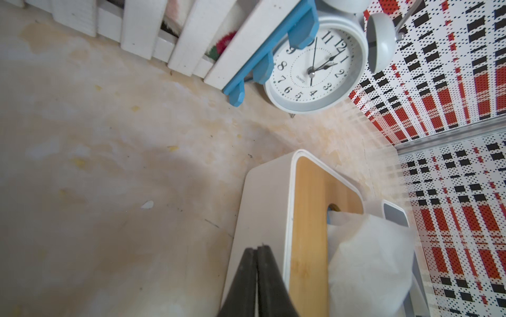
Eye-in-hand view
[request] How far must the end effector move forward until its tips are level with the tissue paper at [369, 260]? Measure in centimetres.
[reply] 1.2
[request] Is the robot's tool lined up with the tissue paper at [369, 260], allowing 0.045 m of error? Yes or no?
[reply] no
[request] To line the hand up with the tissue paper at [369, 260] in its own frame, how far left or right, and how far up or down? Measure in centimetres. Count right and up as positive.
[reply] (7.4, -2.0)
